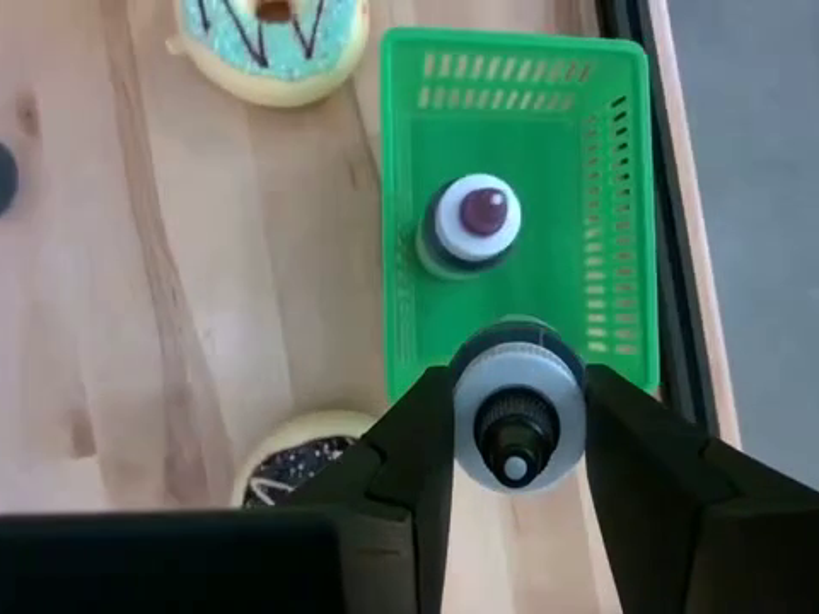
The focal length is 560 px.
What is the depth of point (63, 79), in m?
0.247
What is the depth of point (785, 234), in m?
1.234
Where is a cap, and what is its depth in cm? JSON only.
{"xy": [517, 406], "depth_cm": 9.7}
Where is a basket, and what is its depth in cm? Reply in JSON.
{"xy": [551, 232], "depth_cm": 28.3}
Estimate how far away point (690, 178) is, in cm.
29.6
